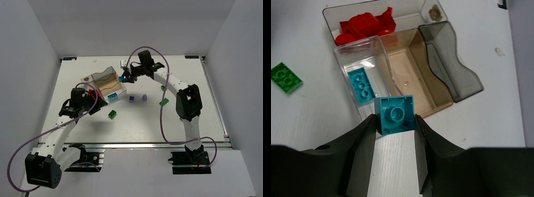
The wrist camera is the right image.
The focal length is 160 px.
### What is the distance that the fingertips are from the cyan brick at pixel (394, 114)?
1.0 cm

